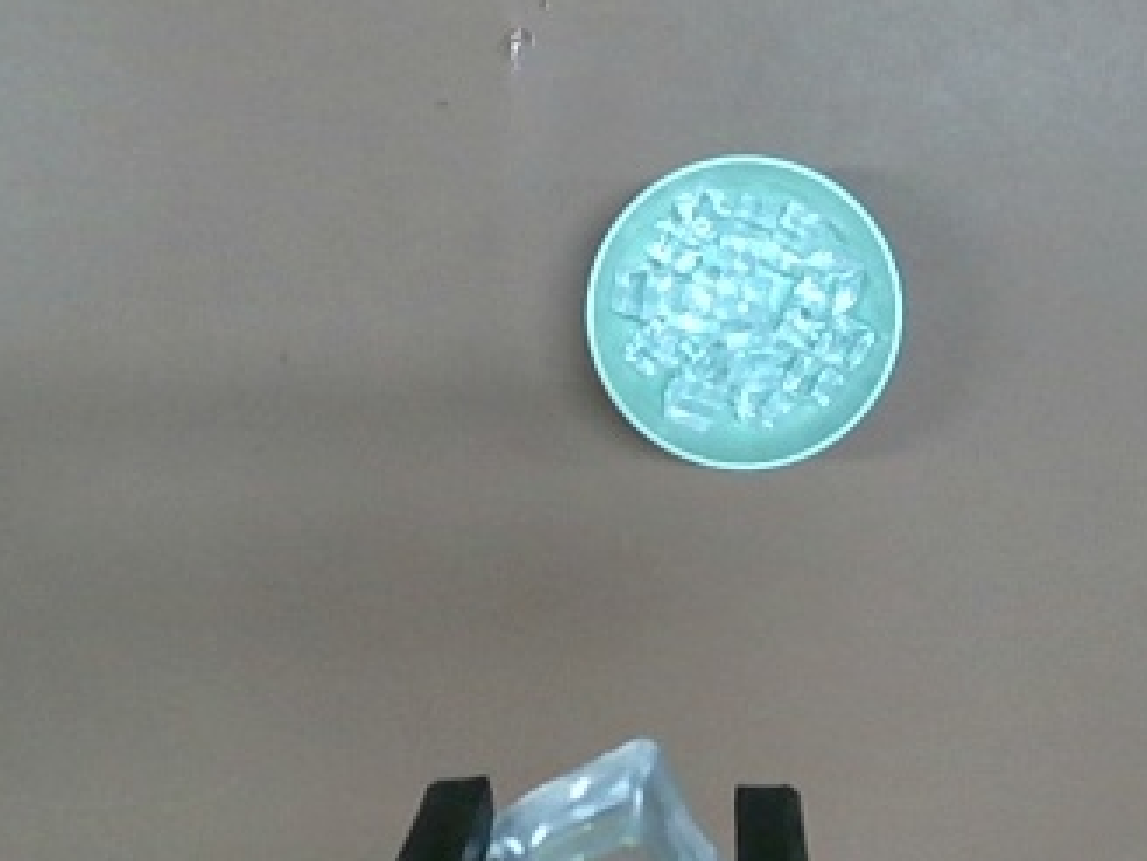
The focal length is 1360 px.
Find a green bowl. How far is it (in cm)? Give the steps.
Location: (743, 446)
Opposite edges: (744, 155), (744, 470)
Apparent size = 470 − 155 = 315 px
Actual size ≈ 13.8 cm
Distance = focal length × actual size ÷ apparent size = 1360 × 13.8 ÷ 315 = 59.6 cm
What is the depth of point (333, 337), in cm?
63.8
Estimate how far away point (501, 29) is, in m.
0.62
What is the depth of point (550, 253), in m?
0.63
